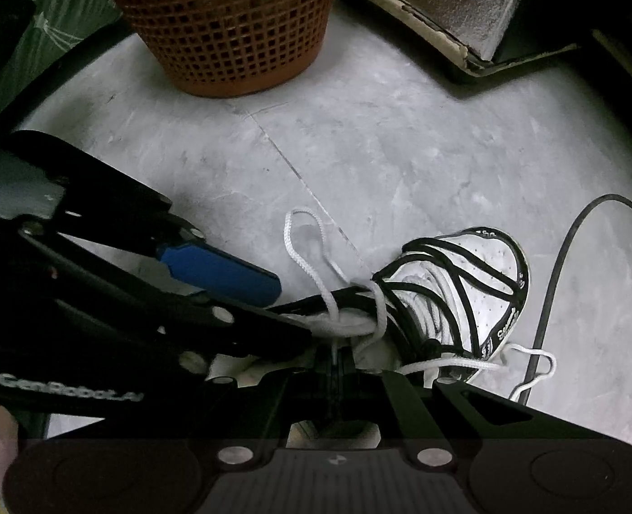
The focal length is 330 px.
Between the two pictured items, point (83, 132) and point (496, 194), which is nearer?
point (496, 194)

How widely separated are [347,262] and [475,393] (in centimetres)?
20.0

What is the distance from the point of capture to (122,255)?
10.74 inches

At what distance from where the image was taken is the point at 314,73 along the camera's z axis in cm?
33.3

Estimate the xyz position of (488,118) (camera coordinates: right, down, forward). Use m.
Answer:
(0.189, -0.158, 0.317)

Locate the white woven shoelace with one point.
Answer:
(315, 270)

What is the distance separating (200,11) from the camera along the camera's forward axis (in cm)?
19.7

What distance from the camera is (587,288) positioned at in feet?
0.854

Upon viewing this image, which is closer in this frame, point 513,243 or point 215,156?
point 513,243

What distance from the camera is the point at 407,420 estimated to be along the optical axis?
0.213 ft

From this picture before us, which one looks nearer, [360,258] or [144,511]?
[144,511]

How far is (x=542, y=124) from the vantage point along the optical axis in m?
0.319

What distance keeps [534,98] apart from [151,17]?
43.5 cm

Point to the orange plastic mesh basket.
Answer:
[224,26]

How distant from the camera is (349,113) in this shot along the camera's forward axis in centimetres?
31.5

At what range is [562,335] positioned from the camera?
0.248 meters

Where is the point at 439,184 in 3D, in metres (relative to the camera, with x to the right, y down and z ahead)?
(0.113, -0.068, 0.291)

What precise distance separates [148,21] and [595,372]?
20.74 inches

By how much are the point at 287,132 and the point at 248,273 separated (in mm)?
207
